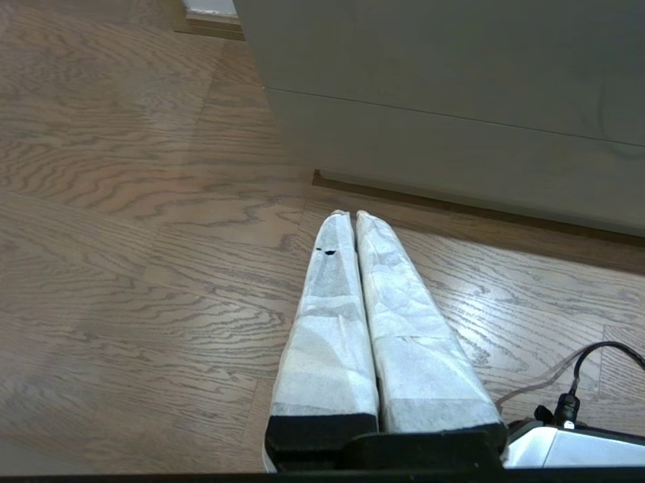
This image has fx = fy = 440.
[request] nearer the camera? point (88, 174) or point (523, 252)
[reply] point (523, 252)
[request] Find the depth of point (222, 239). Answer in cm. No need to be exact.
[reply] 94
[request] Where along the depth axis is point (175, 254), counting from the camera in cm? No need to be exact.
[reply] 94
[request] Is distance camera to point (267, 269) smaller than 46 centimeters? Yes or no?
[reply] No
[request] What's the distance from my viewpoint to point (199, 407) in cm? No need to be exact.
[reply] 85
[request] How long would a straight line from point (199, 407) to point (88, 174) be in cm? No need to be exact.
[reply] 60
